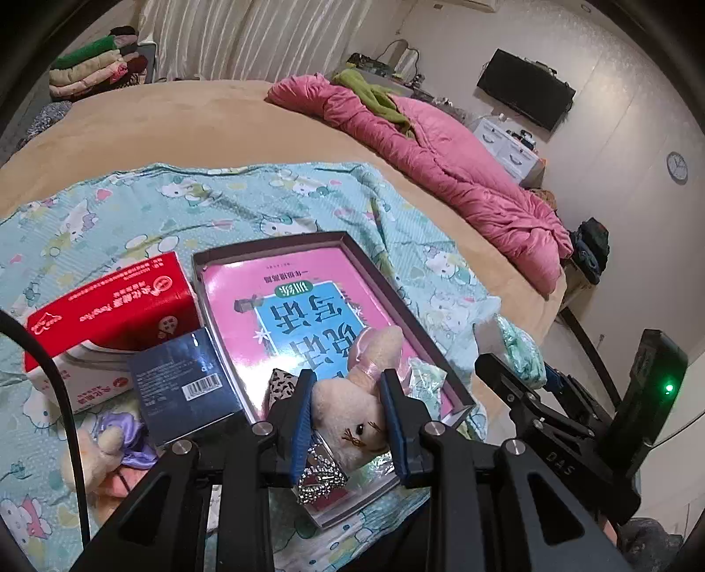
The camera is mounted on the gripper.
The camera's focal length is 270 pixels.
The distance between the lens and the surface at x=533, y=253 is fifty-nine centimetres.
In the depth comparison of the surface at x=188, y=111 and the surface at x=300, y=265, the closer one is the surface at x=300, y=265.
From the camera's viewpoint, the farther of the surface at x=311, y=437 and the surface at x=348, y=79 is the surface at x=348, y=79.
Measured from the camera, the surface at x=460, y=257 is fifty-two centimetres away.
